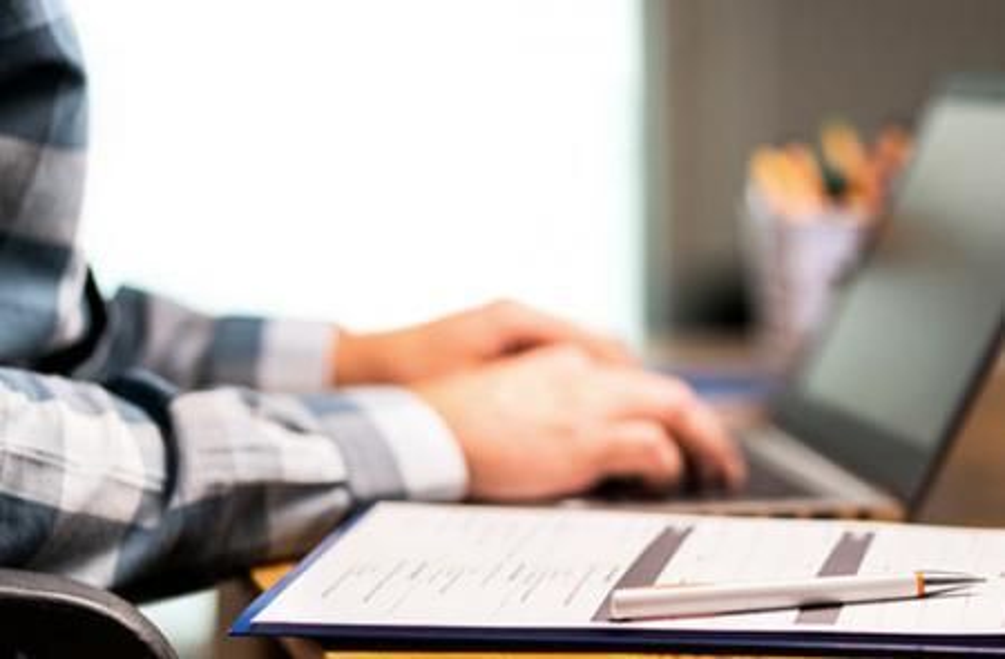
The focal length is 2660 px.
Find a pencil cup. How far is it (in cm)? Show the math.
Location: (793, 273)
Edges: (773, 369), (809, 215)
Size in the image = √((809 - 773)² + (369 - 215)²) = 158 px
Real size ≈ 11.1 cm
Distance from the camera = focal length × real size / size in the image = 2660 × 11.1 / 158 = 186.9 cm
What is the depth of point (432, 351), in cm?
131.5
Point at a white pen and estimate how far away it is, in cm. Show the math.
Location: (776, 593)
Edges: (610, 606), (981, 579)
Size in the image = √((981 - 610)² + (606 - 579)²) = 372 px
Real size ≈ 13.3 cm
Distance from the camera = focal length × real size / size in the image = 2660 × 13.3 / 372 = 95.1 cm
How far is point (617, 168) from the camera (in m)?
2.392
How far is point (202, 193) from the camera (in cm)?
225.2
